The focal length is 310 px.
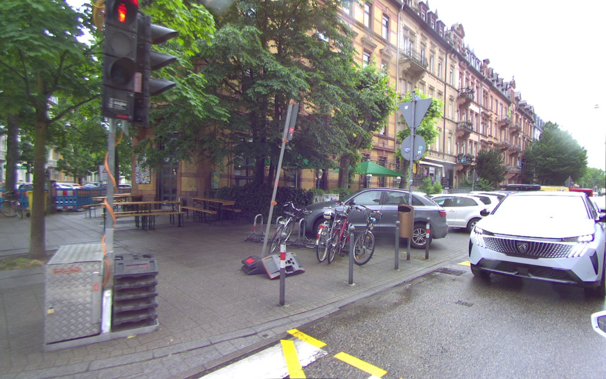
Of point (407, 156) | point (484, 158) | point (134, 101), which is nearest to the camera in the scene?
point (134, 101)

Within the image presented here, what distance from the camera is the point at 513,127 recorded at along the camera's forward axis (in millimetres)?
53716

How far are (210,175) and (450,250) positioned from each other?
10117mm

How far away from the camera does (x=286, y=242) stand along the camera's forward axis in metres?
7.70

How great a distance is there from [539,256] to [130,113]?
582 cm

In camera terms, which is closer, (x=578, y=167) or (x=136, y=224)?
(x=136, y=224)

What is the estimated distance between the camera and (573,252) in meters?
4.53

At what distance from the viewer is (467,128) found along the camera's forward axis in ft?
117

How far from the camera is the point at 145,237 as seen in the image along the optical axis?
778 cm

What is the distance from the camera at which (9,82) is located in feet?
15.5

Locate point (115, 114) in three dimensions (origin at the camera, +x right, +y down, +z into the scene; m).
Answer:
(-1.86, -0.73, 3.03)

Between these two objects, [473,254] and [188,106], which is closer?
[473,254]

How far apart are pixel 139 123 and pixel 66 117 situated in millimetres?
38416

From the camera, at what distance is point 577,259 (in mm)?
4525

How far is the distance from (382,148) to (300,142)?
52.4 ft

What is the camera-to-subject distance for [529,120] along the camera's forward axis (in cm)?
6674

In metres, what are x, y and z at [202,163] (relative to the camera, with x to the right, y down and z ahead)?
(-4.57, -1.22, 13.86)

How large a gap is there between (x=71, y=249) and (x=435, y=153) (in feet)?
104

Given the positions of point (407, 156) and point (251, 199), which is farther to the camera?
point (251, 199)

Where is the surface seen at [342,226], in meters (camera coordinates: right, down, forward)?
(0.76, 0.69, 6.35)

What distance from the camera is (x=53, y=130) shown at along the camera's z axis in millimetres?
17196

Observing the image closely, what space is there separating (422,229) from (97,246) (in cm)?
720

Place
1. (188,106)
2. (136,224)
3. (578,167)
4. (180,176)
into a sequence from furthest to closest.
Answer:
(578,167) → (180,176) → (136,224) → (188,106)
